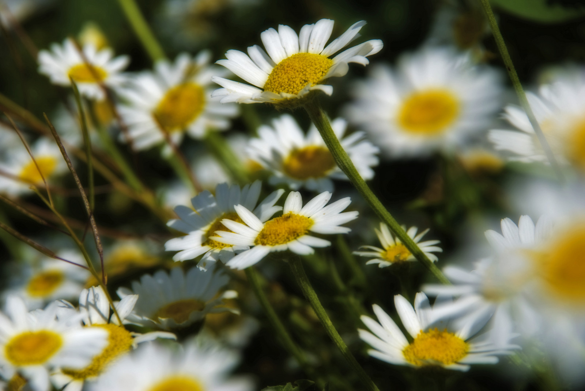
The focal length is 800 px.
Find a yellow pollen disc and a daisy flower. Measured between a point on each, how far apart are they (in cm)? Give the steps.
Yellow pollen disc: pixel (106, 354), depth ~ 17.0 cm
Daisy flower: pixel (292, 64), depth ~ 17.3 cm
Offset in the image plane ~ 7.4 cm
Depth offset = 17.3 - 17.0 = 0.3 cm
Total distance = sqrt(offset in the image plane**2 + depth offset**2) = sqrt(7.4**2 + 0.3**2) = 7.4 cm
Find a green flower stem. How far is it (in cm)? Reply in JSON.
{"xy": [364, 187], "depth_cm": 16.4}
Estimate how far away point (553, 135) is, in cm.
20.7
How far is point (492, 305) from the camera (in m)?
0.14
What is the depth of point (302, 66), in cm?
17.2
